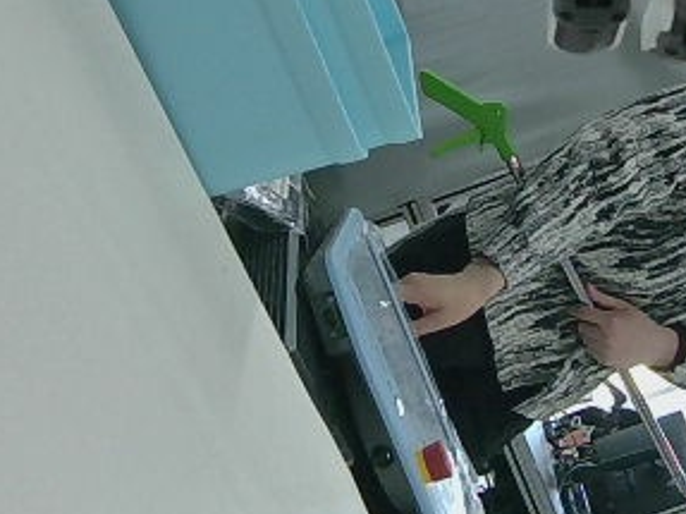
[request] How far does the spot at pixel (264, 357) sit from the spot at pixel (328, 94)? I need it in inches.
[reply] 5.8 inches
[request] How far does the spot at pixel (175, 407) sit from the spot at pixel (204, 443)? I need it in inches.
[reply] 1.1 inches
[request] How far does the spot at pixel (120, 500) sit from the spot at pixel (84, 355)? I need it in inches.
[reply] 2.1 inches
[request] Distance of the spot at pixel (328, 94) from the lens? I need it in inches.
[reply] 22.7 inches
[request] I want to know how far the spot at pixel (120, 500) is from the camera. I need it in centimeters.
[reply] 40.0 centimeters
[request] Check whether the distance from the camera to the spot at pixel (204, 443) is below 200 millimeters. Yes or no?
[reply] no
